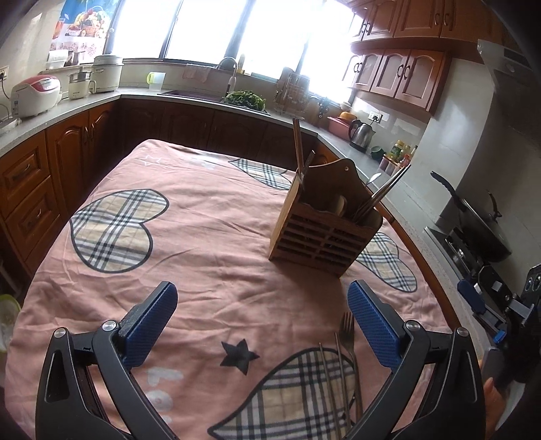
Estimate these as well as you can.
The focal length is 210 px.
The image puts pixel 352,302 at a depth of 4 inches.
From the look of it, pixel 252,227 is 15 inches from the camera.
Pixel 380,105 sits 55 inches from the camera.
